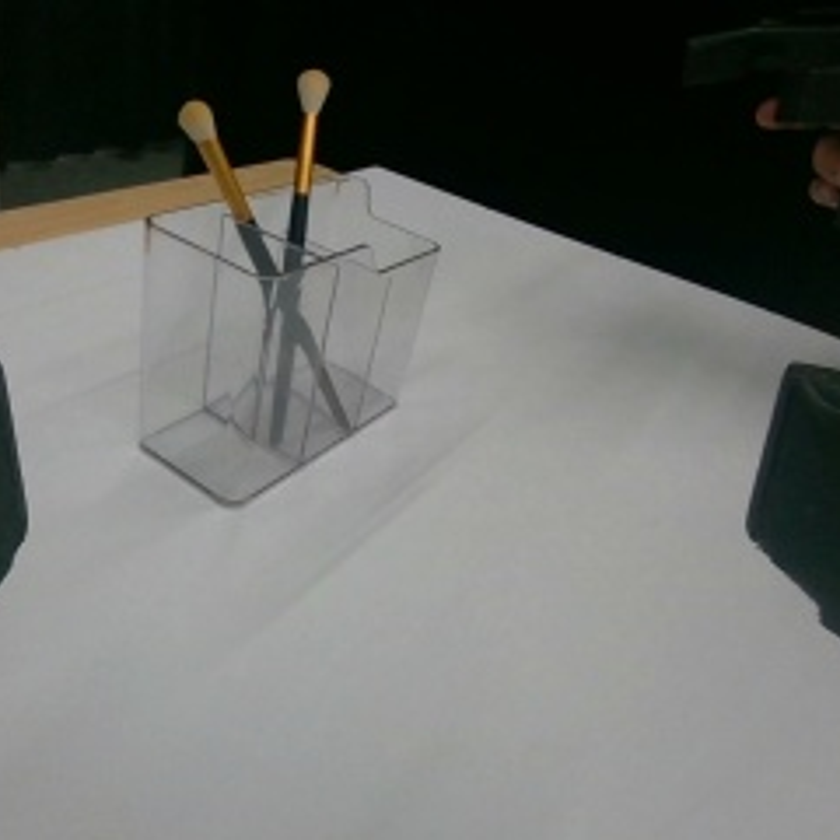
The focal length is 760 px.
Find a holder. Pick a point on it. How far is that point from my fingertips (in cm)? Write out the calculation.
Where the fingertips would meet: pixel (366, 387), depth ≈ 10.8 cm
Holder: pixel (278, 323), depth ≈ 26.6 cm
Ahead = object depth - fingertip depth = 26.6 - 10.8 = 15.8 cm
Right of the fingertips ≈ -2.4 cm
Down from the fingertips ≈ -2.9 cm
Straight-line distance = √(ahead² + right² + down²) = √(15.8² + (-2.4)² + (-2.9)²) = 16.2 cm
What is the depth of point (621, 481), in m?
0.371
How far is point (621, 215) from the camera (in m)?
1.145
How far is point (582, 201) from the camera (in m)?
1.180
